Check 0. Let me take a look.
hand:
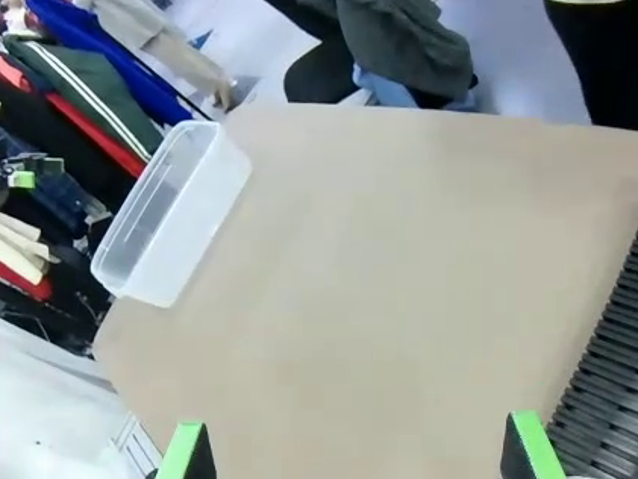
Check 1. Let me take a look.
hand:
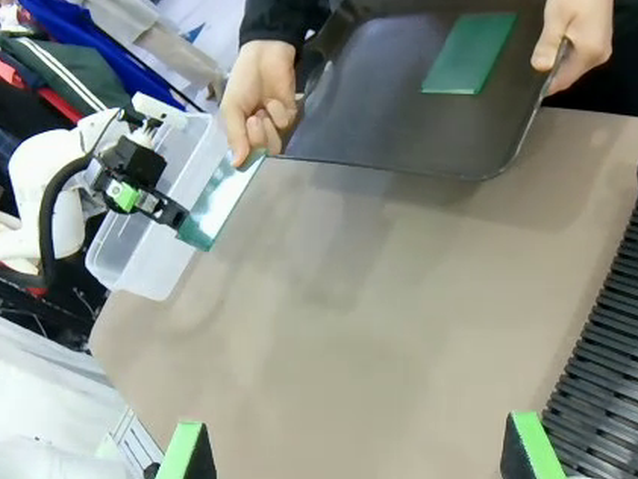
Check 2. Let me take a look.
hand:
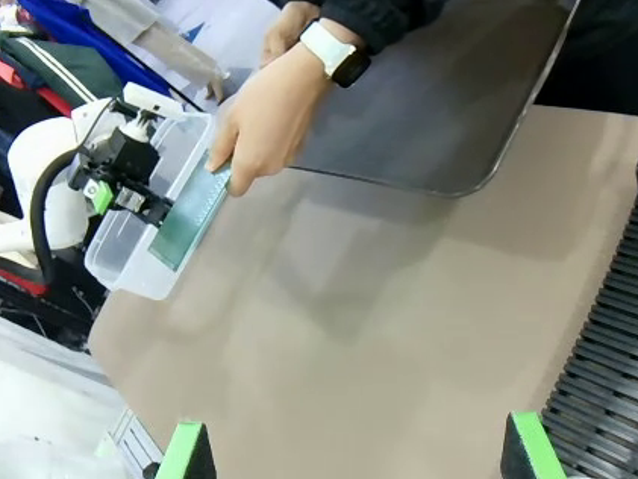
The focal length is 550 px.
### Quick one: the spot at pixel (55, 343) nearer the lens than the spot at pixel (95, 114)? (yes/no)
no

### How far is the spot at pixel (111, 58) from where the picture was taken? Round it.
1.84 meters

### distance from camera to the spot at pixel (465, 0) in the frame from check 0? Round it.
2.49 meters

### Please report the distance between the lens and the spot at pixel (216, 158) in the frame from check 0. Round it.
0.87 meters

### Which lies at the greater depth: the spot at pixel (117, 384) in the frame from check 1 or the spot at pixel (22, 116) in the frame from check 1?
the spot at pixel (22, 116) in the frame from check 1

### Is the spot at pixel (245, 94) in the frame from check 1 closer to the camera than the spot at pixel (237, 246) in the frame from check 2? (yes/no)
yes

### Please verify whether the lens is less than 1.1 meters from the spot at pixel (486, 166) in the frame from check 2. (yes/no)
yes

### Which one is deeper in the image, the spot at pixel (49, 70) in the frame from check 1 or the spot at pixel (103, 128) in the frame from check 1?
the spot at pixel (49, 70) in the frame from check 1

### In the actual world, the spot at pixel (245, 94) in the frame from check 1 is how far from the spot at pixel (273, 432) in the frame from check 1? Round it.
0.38 meters

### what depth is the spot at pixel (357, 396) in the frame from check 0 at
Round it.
0.56 meters

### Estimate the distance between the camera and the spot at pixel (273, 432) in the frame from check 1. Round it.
0.60 meters

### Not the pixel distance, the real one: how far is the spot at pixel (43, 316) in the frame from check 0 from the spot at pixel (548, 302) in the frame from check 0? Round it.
2.13 meters

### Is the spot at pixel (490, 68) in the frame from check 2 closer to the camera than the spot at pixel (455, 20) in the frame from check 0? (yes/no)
yes

